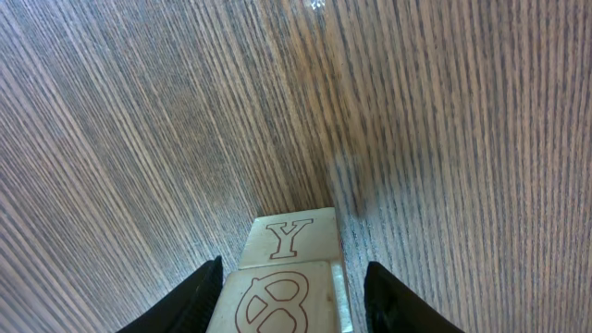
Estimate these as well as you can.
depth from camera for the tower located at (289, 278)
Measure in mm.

Roughly 79 millimeters.

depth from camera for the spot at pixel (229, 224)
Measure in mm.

Roughly 115 millimeters.

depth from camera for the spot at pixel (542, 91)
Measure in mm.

Roughly 89 millimeters.

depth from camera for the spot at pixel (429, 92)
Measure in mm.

Roughly 91 millimeters.

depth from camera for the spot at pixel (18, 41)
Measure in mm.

Roughly 94 millimeters.

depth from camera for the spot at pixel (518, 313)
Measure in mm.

Roughly 123 millimeters.

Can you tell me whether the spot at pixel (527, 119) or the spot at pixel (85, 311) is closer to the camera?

The spot at pixel (527, 119).

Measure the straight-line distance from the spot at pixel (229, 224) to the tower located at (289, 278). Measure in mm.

Roughly 44 millimeters.

